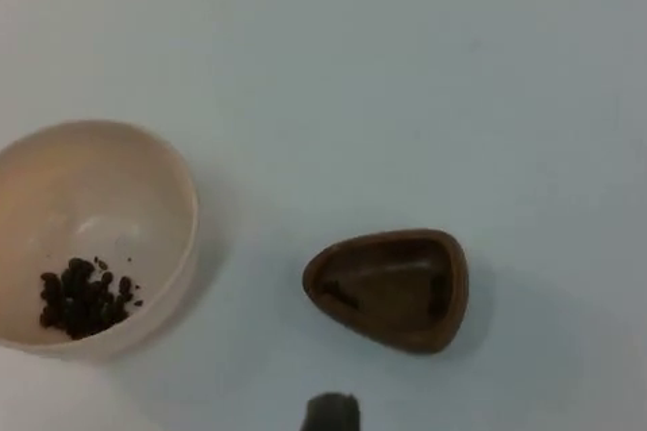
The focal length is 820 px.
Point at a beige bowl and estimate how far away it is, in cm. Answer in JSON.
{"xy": [87, 191], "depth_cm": 52.2}
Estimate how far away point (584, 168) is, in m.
0.524
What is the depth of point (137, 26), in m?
0.630
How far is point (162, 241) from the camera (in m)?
0.522
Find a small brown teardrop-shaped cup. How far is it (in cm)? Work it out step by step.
Position in the image: (396, 285)
Edge pixels: (307, 291), (468, 291)
Size in pixels = 468 - 307 = 161 px
True size ≈ 9.2 cm
Distance from the camera = focal length × true size / size in pixels = 820 × 9.2 / 161 = 46.9 cm
